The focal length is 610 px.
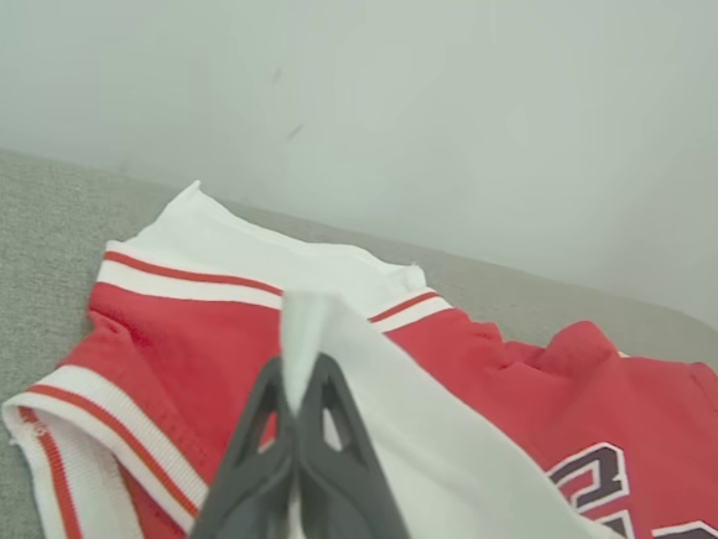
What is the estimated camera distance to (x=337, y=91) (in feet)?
1.652

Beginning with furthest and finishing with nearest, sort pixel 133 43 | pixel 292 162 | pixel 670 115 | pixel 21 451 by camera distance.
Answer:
pixel 670 115
pixel 292 162
pixel 133 43
pixel 21 451

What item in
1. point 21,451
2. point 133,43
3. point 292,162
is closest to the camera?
point 21,451

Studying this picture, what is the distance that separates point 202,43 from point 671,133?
484 millimetres

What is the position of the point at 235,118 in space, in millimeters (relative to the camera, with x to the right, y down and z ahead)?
(-96, -117, 482)

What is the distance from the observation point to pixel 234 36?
449mm

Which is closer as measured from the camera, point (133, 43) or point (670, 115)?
point (133, 43)

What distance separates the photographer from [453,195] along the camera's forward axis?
23.97 inches

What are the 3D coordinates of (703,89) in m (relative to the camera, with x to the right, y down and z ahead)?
(0.335, -0.173, 0.652)

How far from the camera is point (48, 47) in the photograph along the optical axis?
1.322 ft

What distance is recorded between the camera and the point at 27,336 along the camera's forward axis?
0.180 meters

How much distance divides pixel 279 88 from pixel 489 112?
19.6 cm

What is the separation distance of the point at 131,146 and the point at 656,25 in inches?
18.29

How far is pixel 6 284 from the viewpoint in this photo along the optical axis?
0.644 ft

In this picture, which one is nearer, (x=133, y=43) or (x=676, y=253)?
(x=133, y=43)

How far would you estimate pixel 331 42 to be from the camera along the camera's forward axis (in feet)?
1.578

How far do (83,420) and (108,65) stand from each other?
0.342 meters

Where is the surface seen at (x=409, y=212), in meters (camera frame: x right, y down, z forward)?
(0.046, -0.053, 0.601)

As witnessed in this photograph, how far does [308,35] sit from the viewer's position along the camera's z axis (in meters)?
0.471

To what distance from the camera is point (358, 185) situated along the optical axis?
560 millimetres

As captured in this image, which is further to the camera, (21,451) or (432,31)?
(432,31)

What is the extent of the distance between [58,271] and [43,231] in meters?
0.031
